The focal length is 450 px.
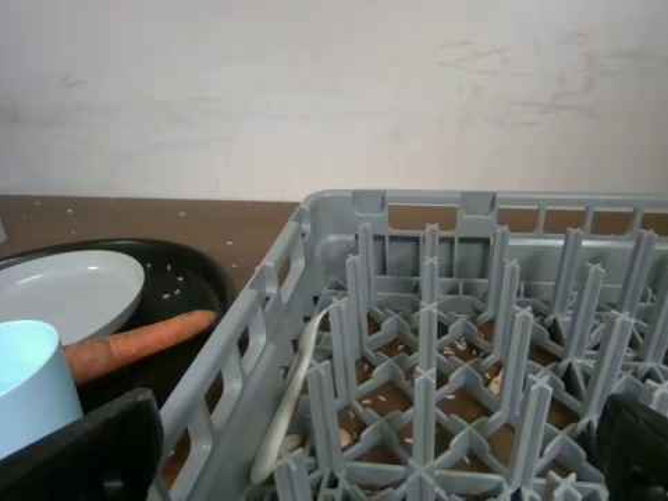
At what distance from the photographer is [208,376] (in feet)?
0.732

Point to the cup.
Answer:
[2,383]

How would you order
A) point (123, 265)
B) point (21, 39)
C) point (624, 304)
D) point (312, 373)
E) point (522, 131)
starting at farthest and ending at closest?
1. point (21, 39)
2. point (522, 131)
3. point (123, 265)
4. point (624, 304)
5. point (312, 373)

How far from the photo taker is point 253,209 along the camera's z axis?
655 mm

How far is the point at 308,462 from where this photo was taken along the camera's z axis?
0.851 ft

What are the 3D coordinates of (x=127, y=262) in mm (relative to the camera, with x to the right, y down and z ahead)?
(-214, 12, 491)

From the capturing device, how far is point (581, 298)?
0.993 feet

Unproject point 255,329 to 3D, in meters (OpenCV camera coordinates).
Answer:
(-0.047, 0.048, 0.282)

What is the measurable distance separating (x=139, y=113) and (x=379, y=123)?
348mm

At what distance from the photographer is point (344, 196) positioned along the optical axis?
41.2 cm

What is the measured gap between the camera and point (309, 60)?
0.581 m

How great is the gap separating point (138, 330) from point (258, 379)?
0.155 metres

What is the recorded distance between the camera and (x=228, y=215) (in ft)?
2.121

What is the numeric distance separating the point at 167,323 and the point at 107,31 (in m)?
0.457

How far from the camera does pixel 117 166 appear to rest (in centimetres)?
72.4

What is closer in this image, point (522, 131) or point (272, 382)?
point (272, 382)

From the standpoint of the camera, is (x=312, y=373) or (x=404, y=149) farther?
(x=404, y=149)

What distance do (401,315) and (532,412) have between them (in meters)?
0.179
